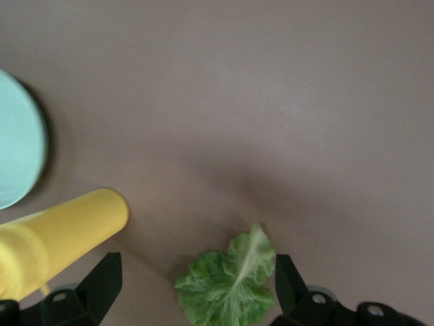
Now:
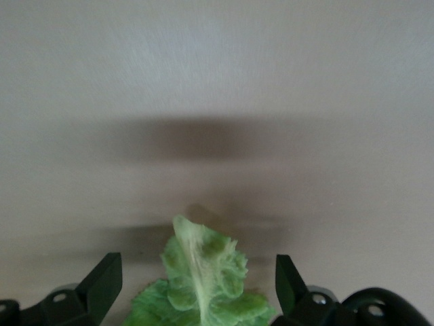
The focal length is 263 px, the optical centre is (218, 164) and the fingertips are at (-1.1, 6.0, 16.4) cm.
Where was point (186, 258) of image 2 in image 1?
[247, 248]
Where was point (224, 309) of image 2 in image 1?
[248, 286]
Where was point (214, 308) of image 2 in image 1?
[243, 283]
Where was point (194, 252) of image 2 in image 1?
[254, 247]
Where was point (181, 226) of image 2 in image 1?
[256, 230]
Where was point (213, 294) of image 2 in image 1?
[248, 275]
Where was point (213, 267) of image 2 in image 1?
[257, 260]
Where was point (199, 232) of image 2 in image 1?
[262, 238]
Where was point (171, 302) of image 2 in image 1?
[223, 266]
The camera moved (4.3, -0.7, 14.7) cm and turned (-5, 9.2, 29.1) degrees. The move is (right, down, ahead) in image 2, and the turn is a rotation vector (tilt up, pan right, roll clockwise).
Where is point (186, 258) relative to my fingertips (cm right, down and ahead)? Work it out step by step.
Match in image 1: (247, 248)
Lens distortion: small
With the camera's turn undone = (247, 248) rotated by (5, -9.2, -29.1) degrees = (236, 210)
Parallax in x = 236 - 186 = 50 px
Pixels from centre = 236 - 218 = 18 px
Depth = (focal length × move right - pixels from centre × move ahead) / parallax = (263 × 4.3 - 18 × 14.7) / 50 = (1130.9 - 264.6) / 50 = 866.3 / 50 = 17.3 cm
Right of the camera = (x - centre x) × depth / focal length = (186 - 218) × 17.3 / 263 = -2.1 cm
Down from the camera = (y - centre y) × depth / focal length = (258 - 164) × 17.3 / 263 = 6.2 cm
From the fingertips = (right, down, depth) - fingertips = (-2.1, 6.2, 17.3) - (-1.1, 6.0, 16.4) = (-1.0, 0.2, 0.9) cm
Would the fingertips close on that exact spot? maybe
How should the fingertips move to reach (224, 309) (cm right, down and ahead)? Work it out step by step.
Match in image 1: (248, 286)
Lens distortion: small
With the camera's turn undone = (248, 286) rotated by (5, -9.2, -29.1) degrees = (254, 240)
Parallax in y = 240 - 309 = -69 px
Pixels from centre = 240 - 164 = 76 px
Depth = (focal length × move down - pixels from centre × move ahead) / parallax = (263 × (-0.7) - 76 × 14.7) / (-69) = (-184.1 - 1117.2) / (-69) = -1301.3 / (-69) = 18.9 cm
Right of the camera = (x - centre x) × depth / focal length = (224 - 218) × 18.9 / 263 = 0.4 cm
Down from the camera = (y - centre y) × depth / focal length = (309 - 164) × 18.9 / 263 = 10.4 cm
From the fingertips = (right, down, depth) - fingertips = (0.4, 10.4, 18.9) - (-1.1, 6.0, 16.4) = (1.5, 4.4, 2.5) cm
Would the fingertips close on that exact spot? no
